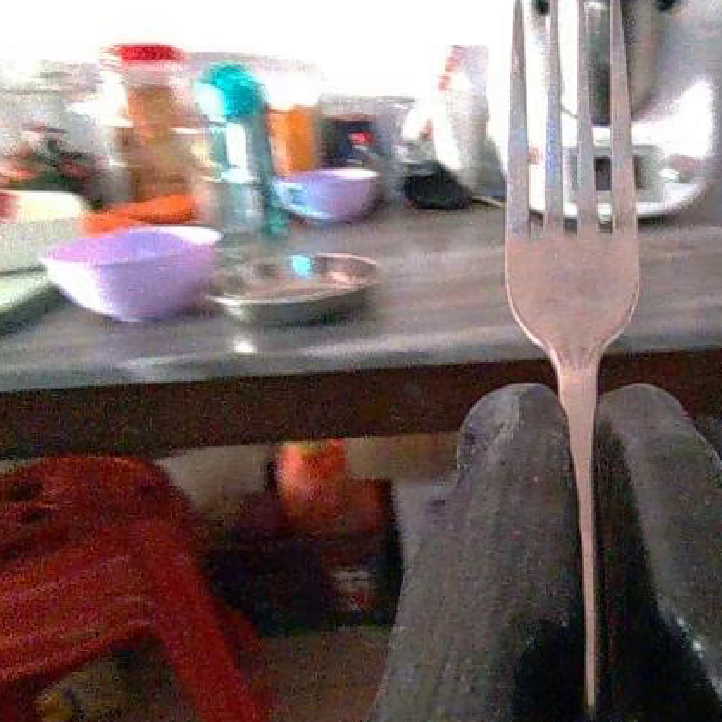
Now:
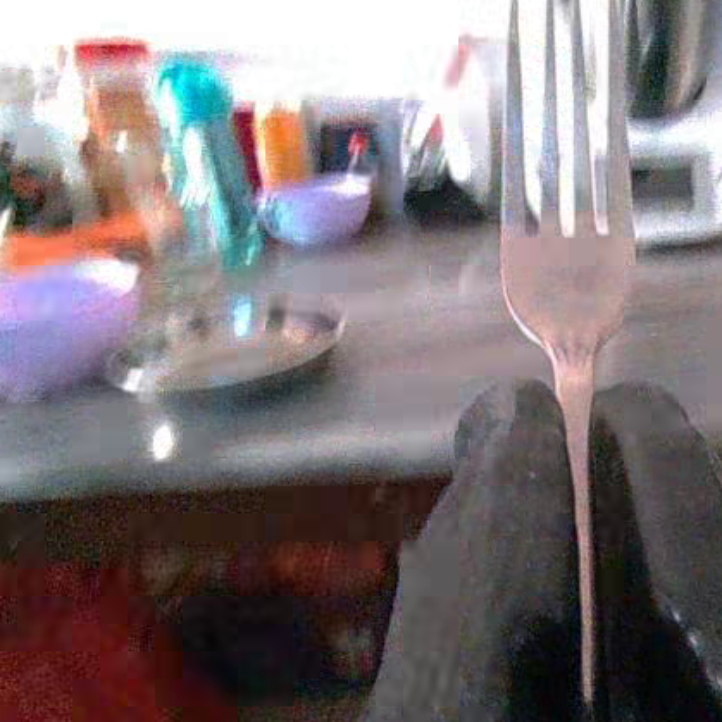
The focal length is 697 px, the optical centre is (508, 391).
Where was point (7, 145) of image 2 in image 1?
[59, 132]
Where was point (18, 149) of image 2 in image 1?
[69, 135]
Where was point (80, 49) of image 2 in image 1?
[122, 52]
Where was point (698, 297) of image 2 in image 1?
[647, 256]
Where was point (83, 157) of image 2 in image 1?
[122, 145]
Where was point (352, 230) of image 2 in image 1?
[361, 207]
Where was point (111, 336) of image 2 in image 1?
[199, 276]
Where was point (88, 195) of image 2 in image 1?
[125, 177]
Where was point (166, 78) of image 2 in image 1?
[209, 77]
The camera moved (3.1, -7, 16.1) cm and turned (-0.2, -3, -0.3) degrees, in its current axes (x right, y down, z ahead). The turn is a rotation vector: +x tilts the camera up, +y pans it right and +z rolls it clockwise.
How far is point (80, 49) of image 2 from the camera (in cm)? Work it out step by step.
Same point in image 1: (122, 52)
Lens distortion: small
With the camera's turn undone = (122, 52) rotated by (0.2, 3, 0.3) degrees = (170, 56)
Parallax in x = 170 − 80 = 90 px
Pixels from centre = 170 − 508 = -338 px
Depth = (focal length × move right − pixels from centre × move ahead) / parallax = (697 × 3.1 − (-338) × 16.1) / 90 = (2160.7 − (-5441.8)) / 90 = 7602.5 / 90 = 84.5 cm
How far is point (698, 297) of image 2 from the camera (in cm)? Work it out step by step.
Same point in image 1: (647, 256)
Lens distortion: small
With the camera's turn undone = (647, 256) rotated by (0.2, 3, 0.3) degrees = (686, 253)
Parallax in y = 253 − 297 = -44 px
Pixels from centre = 253 − 391 = -138 px
Depth = (focal length × move down − pixels from centre × move ahead) / parallax = (697 × (-7) − (-138) × 16.1) / (-44) = (-4879 − (-2221.8)) / (-44) = -2657.2 / (-44) = 60.4 cm
